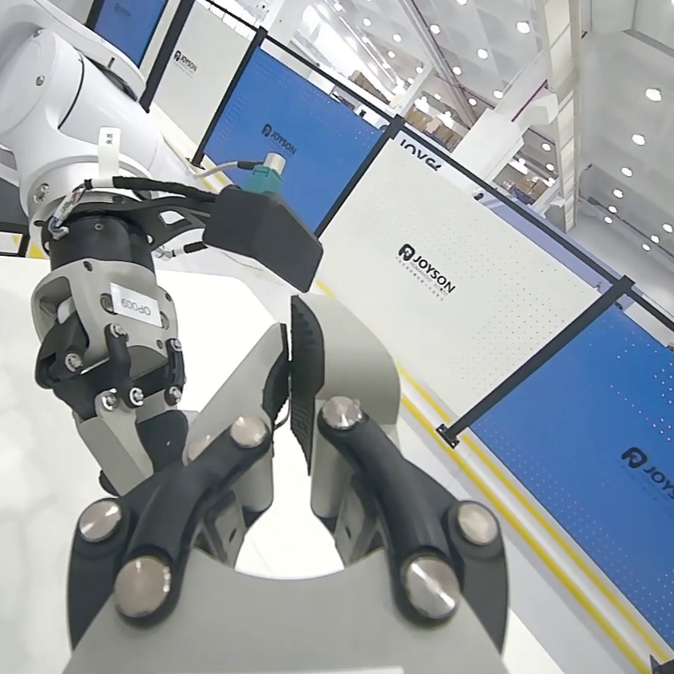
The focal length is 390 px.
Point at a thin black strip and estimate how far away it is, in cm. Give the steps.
Position in the image: (625, 285)
Endpoints: (445, 439), (627, 277)
Size in the image = √((627 - 445)² + (439 - 277)²) = 244 px
Actual size ≈ 99.3 cm
Depth = focal length × actual size / size in the image = 390 × 99.3 / 244 = 158.7 cm
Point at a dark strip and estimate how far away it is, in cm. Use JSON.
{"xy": [260, 31], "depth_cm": 181.8}
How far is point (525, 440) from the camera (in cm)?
164.0
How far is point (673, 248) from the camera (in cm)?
560.8
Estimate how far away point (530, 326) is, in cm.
158.7
